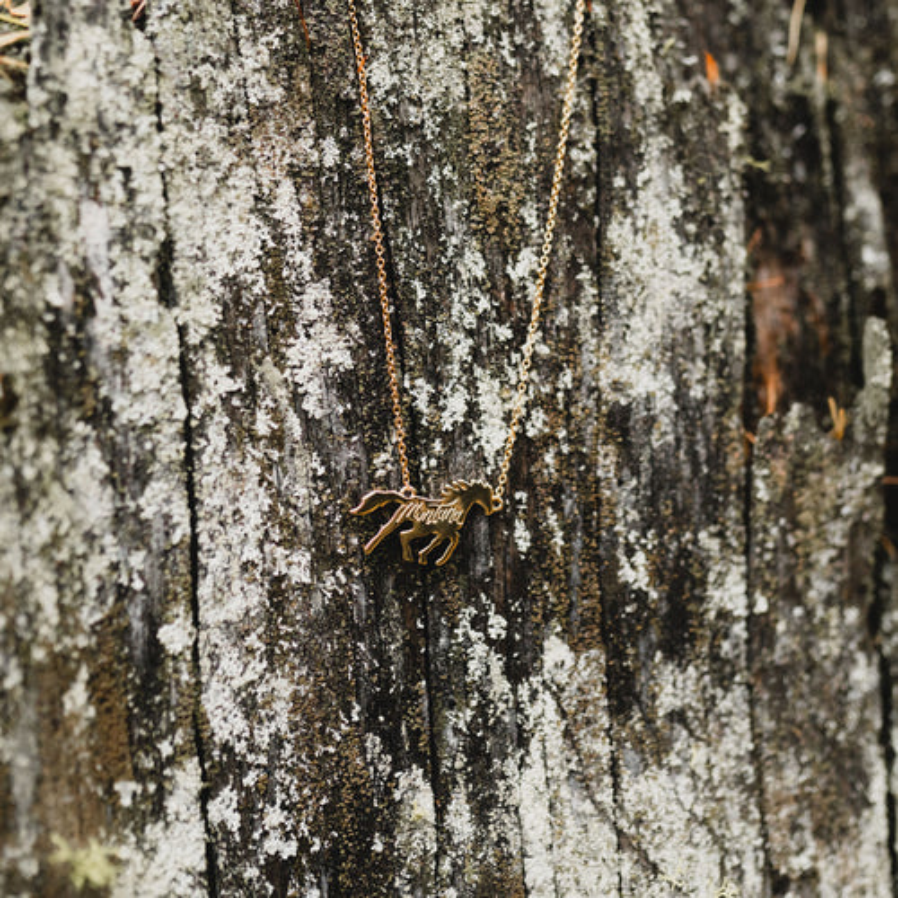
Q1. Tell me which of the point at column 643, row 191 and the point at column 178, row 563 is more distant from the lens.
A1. The point at column 643, row 191.

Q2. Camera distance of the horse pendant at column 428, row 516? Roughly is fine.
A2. Approx. 183 mm.

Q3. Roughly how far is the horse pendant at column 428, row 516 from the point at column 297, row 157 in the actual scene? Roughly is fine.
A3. Approx. 75 mm.

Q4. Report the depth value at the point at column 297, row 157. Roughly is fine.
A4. Approx. 183 mm.

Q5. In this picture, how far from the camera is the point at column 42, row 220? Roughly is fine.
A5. Approx. 168 mm.

